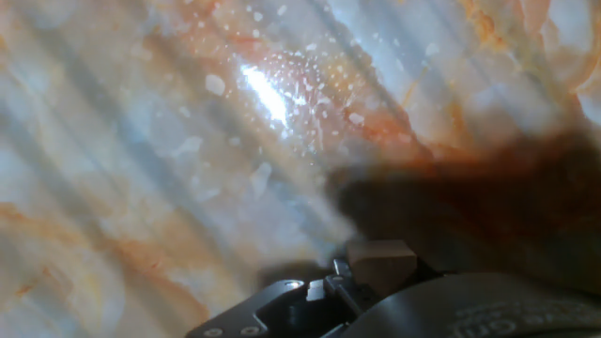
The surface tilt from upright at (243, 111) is 90°.
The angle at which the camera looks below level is 86°.
